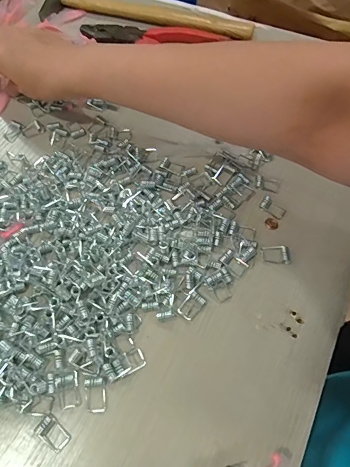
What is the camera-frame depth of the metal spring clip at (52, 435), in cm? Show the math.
Edge pixels: (40, 421), (66, 445)
True size across the view ≈ 2.5 cm
Apparent size = sqrt((66 - 40)^2 + (445 - 421)^2) = 35 px
Focal length ≈ 370 px
Distance = focal length * true size / apparent size = 370 * 2.5 / 35 = 26.4 cm
